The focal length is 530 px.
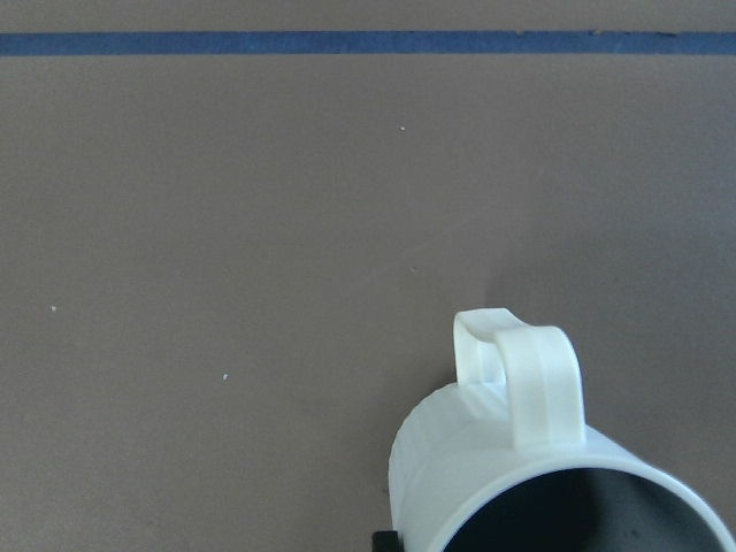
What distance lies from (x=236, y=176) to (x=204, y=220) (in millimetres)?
23

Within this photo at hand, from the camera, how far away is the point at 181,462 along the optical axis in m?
0.23

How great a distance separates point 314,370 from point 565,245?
0.12 meters

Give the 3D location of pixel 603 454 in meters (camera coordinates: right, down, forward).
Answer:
(0.076, 0.057, 0.172)

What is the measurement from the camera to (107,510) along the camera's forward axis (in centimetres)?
22.8

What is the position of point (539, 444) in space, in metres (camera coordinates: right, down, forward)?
(0.051, 0.049, 0.158)

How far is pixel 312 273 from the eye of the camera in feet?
0.75

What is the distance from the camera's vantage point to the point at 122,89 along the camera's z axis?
8.97 inches

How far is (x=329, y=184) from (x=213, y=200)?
0.164 ft

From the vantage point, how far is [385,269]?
0.746 ft

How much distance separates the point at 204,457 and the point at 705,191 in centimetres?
24.2

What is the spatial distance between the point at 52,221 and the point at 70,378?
0.222 ft

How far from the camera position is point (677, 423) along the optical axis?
22.7cm

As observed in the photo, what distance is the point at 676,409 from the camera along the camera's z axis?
0.23 metres

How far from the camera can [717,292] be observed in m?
0.23

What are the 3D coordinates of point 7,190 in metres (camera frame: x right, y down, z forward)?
(-0.154, -0.038, 0.228)

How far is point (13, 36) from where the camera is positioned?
0.748ft

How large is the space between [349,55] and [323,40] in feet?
0.04
